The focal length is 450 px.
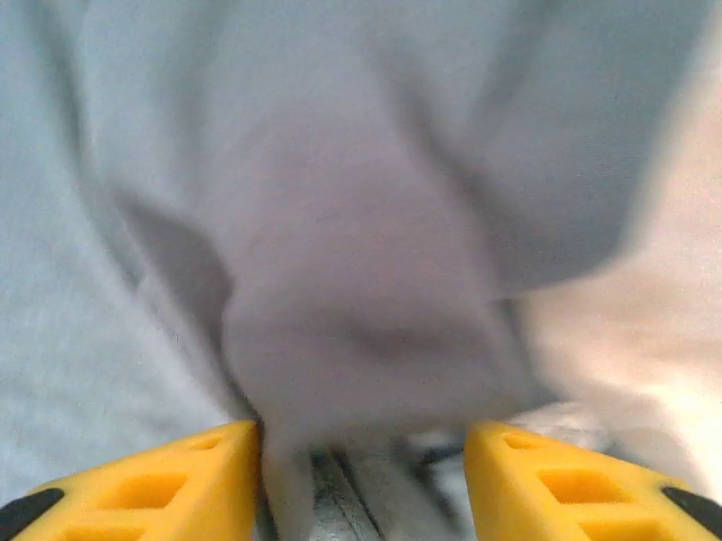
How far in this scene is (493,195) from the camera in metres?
0.153

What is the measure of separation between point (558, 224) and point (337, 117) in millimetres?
84

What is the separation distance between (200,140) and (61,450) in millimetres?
115

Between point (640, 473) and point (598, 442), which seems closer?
point (640, 473)

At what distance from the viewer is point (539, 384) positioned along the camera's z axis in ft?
0.502

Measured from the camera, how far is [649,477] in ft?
0.219

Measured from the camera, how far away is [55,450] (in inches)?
5.86

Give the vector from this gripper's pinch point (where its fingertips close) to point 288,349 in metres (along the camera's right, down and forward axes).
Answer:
(-0.023, -0.012, 0.043)

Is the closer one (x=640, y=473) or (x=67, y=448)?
(x=640, y=473)

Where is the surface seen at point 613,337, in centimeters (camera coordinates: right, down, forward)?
(8.7, 2.1, 15.2)

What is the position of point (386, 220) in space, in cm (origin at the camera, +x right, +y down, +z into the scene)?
(0.8, -1.8, 14.6)

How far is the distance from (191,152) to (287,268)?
2.06 inches

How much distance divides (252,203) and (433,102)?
7.1cm

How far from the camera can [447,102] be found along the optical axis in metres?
0.151

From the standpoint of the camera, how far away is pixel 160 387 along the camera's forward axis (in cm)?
14.8

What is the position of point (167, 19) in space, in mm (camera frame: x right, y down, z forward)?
(-66, -87, 150)

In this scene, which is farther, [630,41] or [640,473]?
[630,41]

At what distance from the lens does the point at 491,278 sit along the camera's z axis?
15.1cm

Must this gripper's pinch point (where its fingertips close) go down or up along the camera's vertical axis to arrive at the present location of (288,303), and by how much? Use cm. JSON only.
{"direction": "up", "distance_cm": 2.6}

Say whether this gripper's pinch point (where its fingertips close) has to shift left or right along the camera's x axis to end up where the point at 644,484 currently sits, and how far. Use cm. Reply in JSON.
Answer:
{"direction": "right", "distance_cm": 4.1}

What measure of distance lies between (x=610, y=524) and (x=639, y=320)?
11.4cm

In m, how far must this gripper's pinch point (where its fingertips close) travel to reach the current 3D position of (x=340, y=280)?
0.061

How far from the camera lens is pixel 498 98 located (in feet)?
0.496

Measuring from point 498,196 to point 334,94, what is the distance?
6.6 centimetres

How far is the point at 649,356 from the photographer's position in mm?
153
